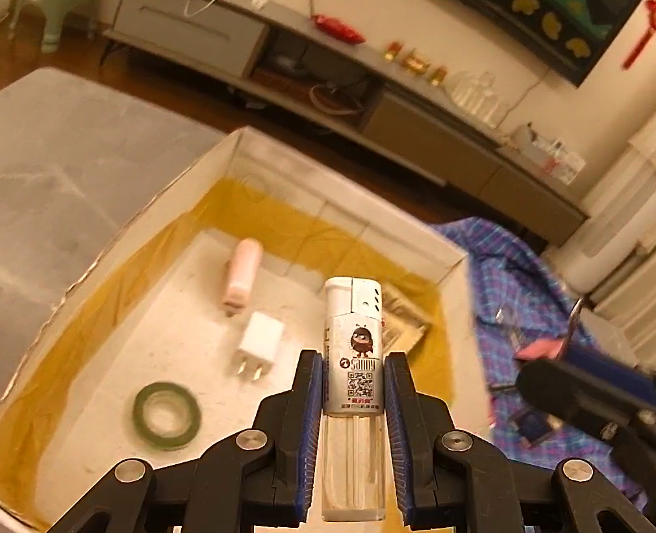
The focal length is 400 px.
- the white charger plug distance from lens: 301 mm
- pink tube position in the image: (243, 278)
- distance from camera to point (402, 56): 1585 mm
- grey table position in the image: (30, 141)
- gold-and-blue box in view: no
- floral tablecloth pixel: no floral tablecloth in view
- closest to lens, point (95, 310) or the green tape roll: point (95, 310)
